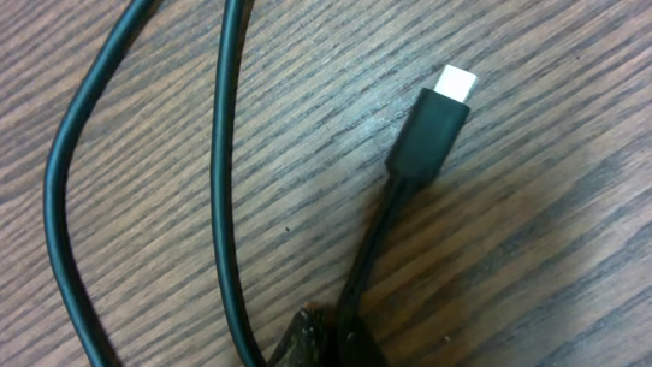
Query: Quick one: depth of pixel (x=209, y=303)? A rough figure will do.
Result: 4 in
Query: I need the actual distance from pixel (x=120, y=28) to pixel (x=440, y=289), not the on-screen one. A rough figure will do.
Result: 4 in
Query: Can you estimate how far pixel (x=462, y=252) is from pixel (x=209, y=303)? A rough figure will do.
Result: 3 in
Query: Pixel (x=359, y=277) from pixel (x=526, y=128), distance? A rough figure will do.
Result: 2 in
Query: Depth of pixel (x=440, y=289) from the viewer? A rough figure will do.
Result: 4 in
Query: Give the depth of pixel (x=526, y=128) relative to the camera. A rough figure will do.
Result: 4 in
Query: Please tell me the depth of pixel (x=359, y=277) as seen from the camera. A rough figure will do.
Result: 4 in
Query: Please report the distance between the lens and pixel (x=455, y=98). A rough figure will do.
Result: 4 in
